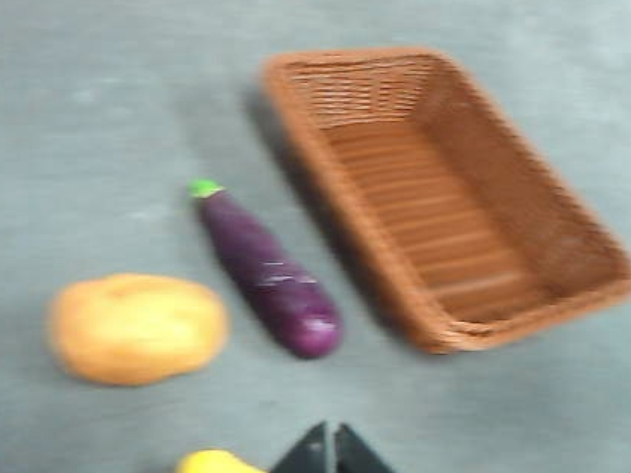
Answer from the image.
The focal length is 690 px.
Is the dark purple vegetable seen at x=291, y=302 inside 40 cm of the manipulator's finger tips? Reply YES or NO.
YES

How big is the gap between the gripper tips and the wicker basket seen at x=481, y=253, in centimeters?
43.1 cm

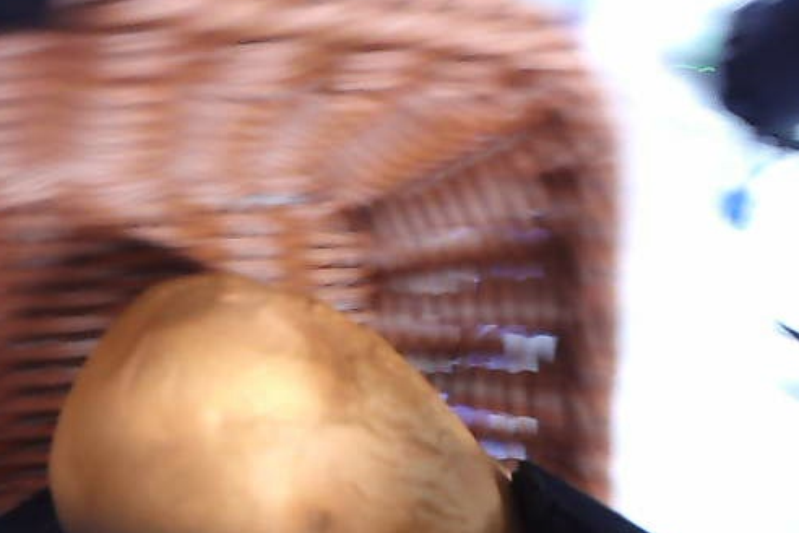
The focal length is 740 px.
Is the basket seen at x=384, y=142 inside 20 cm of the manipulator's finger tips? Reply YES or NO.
YES

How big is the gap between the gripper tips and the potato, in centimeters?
3.2 cm

